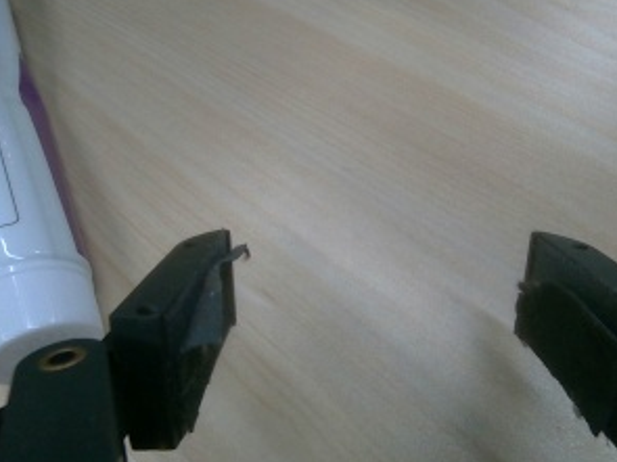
Input: Is point (471, 162) or point (364, 442) the nearer one?
Output: point (364, 442)
Input: How far does the camera sit from point (252, 145)?
Output: 16.1 centimetres
Input: Depth to point (49, 327), please.
Output: 11.0 centimetres
Input: How far away does point (452, 377) sit from the point where this was shot?
Output: 11.6 centimetres
Input: Need to know the nearer one: point (442, 383) or point (176, 26).
Output: point (442, 383)
